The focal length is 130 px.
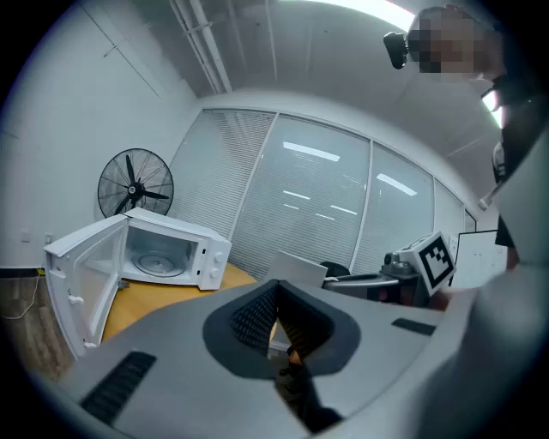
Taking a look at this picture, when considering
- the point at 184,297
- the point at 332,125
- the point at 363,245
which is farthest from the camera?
the point at 332,125

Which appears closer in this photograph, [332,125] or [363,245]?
[363,245]

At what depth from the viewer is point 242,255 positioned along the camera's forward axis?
1071 millimetres

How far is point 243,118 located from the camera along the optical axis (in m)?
1.288

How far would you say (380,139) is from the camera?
44.95 inches

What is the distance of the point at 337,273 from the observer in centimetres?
84.0

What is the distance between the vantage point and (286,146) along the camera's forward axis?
3.908 ft

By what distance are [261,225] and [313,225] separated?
1.460 ft

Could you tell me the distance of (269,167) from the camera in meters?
1.166

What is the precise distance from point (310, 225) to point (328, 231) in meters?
0.163

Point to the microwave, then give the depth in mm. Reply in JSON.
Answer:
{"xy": [162, 254], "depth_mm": 549}

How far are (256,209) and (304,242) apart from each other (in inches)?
19.57

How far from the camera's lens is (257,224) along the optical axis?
1.099 m

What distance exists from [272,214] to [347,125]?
4.445 feet

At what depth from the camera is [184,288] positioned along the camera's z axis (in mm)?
451

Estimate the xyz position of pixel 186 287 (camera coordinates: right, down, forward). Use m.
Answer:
(-0.396, 0.307, 0.466)

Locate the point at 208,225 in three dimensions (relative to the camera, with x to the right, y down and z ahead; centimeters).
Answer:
(-62.8, 6.0, 113.3)

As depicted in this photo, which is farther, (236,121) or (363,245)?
(236,121)
